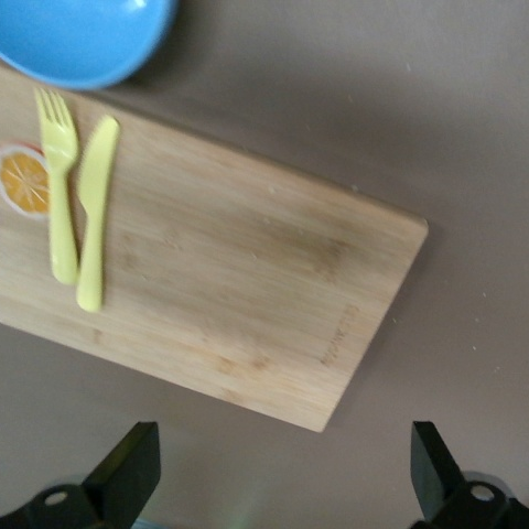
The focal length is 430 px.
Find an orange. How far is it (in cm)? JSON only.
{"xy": [17, 164], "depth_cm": 31.7}
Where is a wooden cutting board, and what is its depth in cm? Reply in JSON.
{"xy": [255, 272], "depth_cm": 33.9}
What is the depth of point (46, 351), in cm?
43.0
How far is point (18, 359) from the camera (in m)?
0.44
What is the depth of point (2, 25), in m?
0.25
